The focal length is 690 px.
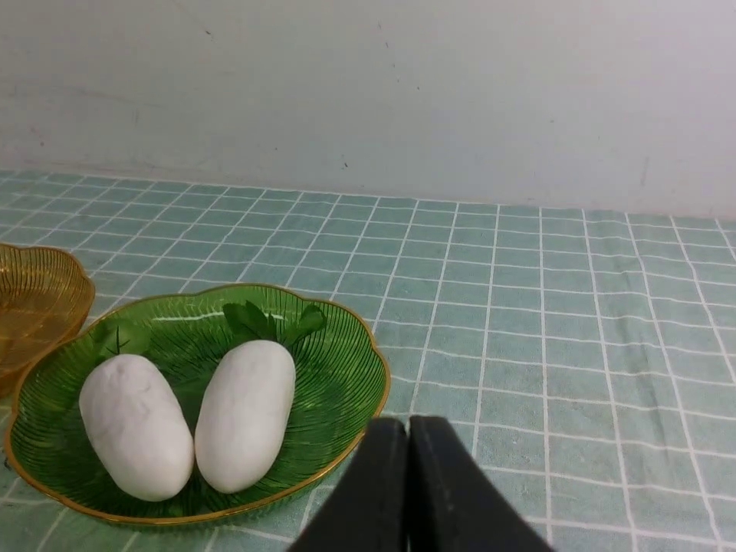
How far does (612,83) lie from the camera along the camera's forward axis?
73.0 cm

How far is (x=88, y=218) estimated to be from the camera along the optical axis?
0.811 metres

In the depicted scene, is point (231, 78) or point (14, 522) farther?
point (231, 78)

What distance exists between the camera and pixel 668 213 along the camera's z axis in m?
0.787

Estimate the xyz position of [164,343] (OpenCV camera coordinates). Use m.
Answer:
(-0.162, 0.054, 0.557)

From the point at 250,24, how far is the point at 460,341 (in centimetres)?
44.9

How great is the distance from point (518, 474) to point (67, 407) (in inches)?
12.45

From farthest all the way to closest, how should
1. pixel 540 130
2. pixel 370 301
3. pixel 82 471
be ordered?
pixel 540 130, pixel 370 301, pixel 82 471

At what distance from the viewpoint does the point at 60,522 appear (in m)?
0.421

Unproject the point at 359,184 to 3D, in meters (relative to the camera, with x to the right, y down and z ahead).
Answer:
(-0.010, -0.113, 0.858)

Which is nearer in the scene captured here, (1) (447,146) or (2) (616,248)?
(2) (616,248)

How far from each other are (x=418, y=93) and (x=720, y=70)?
30.9 centimetres

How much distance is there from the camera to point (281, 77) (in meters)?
0.813

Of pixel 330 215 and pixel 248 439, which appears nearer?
pixel 248 439

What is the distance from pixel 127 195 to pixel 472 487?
2.779 feet

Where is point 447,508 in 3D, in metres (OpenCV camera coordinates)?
(0.010, 0.028, 0.084)

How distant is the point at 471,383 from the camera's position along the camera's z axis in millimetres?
532

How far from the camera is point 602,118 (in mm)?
751

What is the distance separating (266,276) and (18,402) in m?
0.268

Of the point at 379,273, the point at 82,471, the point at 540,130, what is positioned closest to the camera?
the point at 82,471

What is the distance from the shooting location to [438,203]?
2.723ft

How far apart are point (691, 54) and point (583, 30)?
0.110 metres

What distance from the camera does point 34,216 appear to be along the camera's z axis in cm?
81.9
